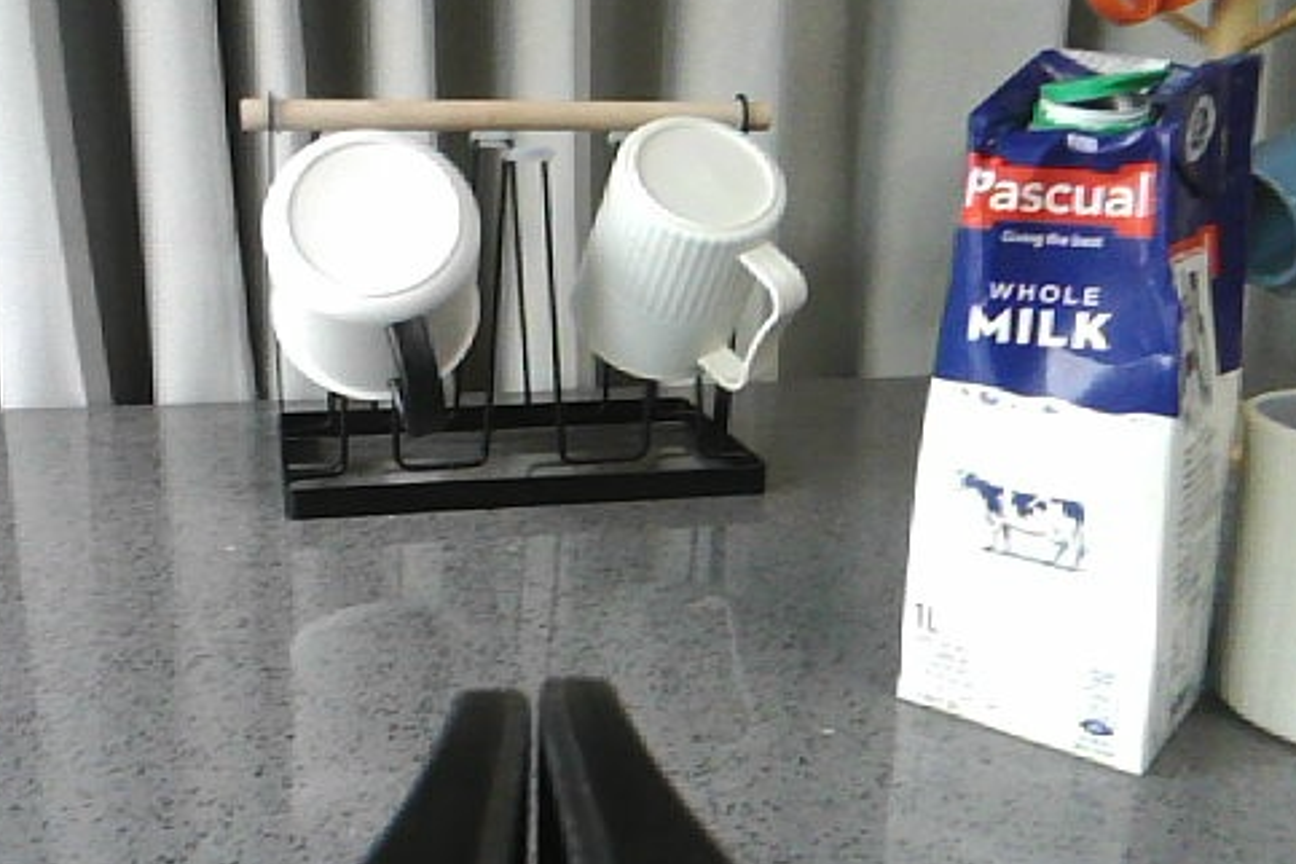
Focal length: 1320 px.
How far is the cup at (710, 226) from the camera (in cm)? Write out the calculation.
Real size ≈ 11.6 cm
Edge pixels: (659, 379), (741, 135)
Apparent size = √((741 − 659)² + (379 − 135)²) = 257 px
Distance from the camera = focal length × real size ÷ apparent size = 1320 × 11.6 ÷ 257 = 59.6 cm
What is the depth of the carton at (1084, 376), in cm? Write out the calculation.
Real size ≈ 17.7 cm
Edge pixels: (1039, 741), (1115, 134)
Apparent size = √((1115 − 1039)² + (741 − 134)²) = 612 px
Distance from the camera = focal length × real size ÷ apparent size = 1320 × 17.7 ÷ 612 = 38.2 cm
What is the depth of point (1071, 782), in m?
0.382
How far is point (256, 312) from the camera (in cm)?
76.1
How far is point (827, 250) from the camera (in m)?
0.857
